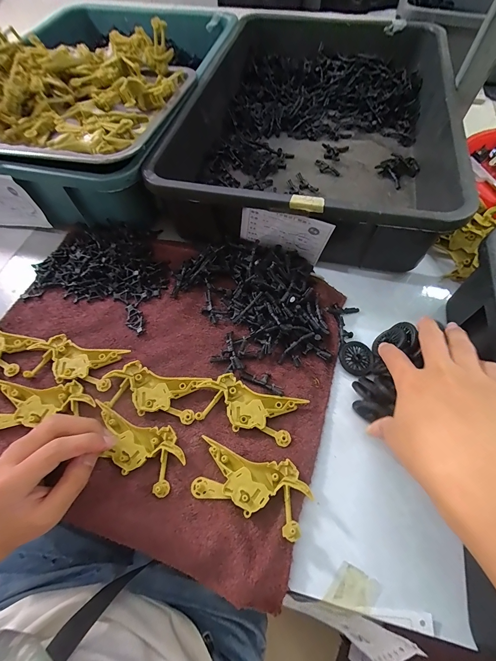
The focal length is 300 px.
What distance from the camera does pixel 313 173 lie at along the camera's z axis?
0.467 meters

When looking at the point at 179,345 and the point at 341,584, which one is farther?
the point at 179,345

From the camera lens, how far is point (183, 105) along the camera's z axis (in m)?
0.403

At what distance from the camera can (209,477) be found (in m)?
0.271

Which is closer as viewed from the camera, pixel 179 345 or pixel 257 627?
pixel 179 345

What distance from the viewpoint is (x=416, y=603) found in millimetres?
226

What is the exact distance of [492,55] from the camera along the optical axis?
0.365 m

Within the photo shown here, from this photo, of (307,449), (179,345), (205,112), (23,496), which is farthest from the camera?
(205,112)

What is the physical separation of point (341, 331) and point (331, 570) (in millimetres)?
217

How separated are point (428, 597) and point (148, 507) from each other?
0.766ft

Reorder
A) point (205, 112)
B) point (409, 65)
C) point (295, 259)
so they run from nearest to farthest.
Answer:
1. point (295, 259)
2. point (205, 112)
3. point (409, 65)

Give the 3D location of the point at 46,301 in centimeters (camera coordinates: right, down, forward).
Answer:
(-25.5, -3.6, 37.4)

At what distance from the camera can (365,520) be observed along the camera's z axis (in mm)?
252

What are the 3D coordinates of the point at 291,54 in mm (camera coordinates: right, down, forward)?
(83, -530, 569)

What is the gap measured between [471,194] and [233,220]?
24.9 centimetres

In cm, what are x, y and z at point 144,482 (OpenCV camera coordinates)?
(-9.5, 14.0, 27.2)

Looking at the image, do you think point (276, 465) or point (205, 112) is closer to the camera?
point (276, 465)

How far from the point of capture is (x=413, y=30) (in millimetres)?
519

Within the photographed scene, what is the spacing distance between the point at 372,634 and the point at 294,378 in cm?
23.4

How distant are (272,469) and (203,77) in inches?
20.77

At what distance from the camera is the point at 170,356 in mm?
327

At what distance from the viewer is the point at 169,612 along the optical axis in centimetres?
32.0

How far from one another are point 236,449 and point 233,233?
25.6 centimetres
